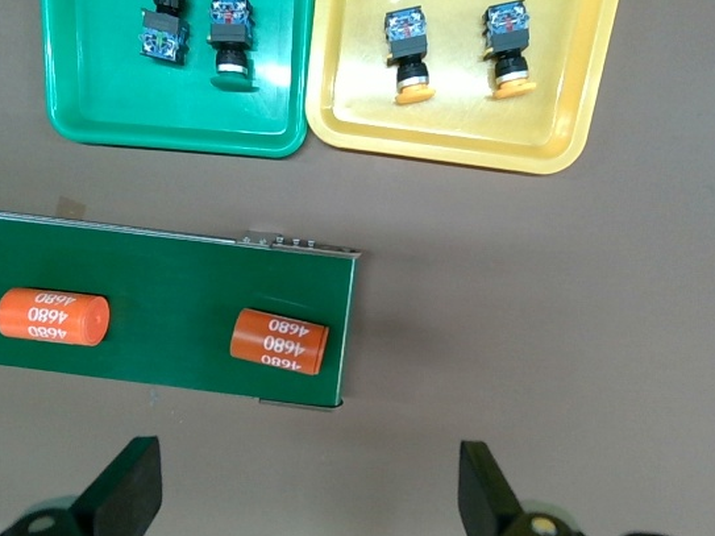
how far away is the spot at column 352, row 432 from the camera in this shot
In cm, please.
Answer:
~58.3 centimeters.
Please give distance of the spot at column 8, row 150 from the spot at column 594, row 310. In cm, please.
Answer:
~63.7 centimeters.
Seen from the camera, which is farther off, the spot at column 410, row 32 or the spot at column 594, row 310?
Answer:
The spot at column 594, row 310.
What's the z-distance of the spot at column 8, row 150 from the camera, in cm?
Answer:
~51.8 centimeters.
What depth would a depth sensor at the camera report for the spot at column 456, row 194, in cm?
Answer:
~51.8 centimeters.
